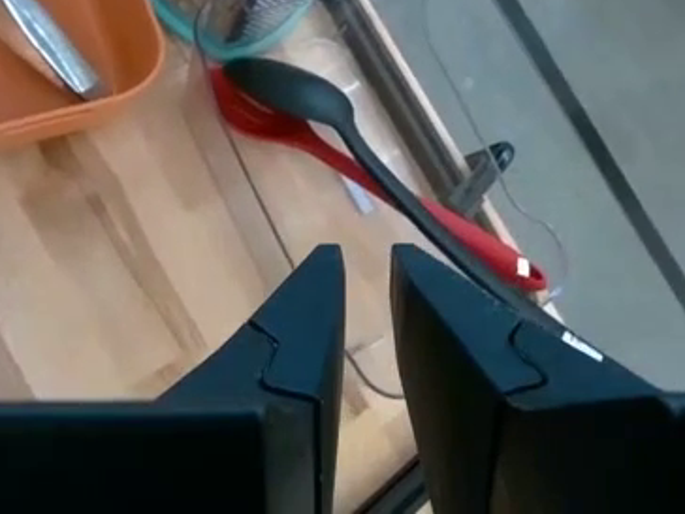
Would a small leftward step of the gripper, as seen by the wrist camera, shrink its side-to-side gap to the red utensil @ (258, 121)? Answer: yes
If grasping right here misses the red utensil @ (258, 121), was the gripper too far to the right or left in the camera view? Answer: right
